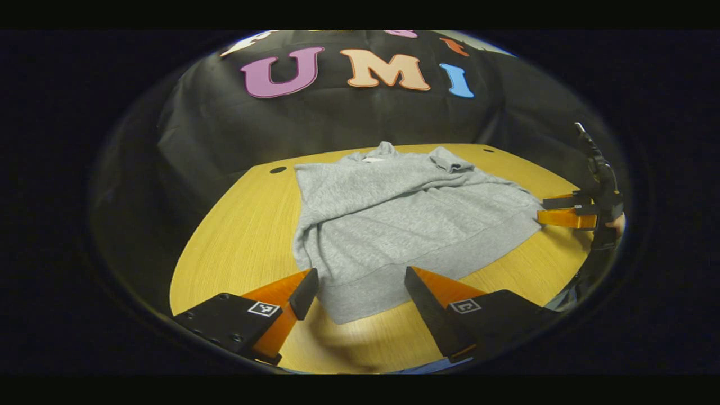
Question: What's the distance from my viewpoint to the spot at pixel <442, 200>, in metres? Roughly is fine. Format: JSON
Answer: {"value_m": 0.27}

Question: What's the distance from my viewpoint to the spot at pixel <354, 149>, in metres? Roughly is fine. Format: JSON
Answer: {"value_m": 0.68}

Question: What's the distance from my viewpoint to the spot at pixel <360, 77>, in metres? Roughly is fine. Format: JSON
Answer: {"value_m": 0.49}

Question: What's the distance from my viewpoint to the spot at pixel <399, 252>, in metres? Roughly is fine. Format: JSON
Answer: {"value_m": 0.19}

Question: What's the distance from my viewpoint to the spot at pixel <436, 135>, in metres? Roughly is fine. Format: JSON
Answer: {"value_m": 0.64}

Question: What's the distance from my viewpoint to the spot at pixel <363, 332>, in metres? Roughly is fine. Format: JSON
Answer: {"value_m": 0.11}

